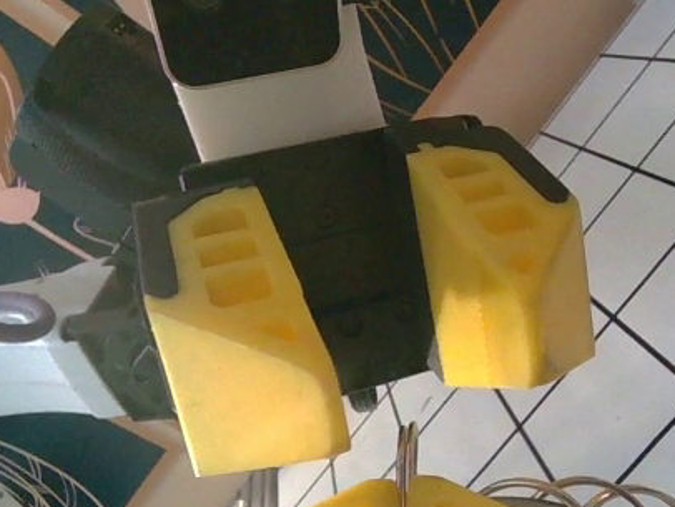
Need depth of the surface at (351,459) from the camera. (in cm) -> 64.7 centimetres
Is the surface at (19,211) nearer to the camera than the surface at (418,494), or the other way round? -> the surface at (418,494)
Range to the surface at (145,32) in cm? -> 23.9 centimetres
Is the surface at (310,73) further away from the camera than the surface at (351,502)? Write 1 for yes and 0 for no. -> 1
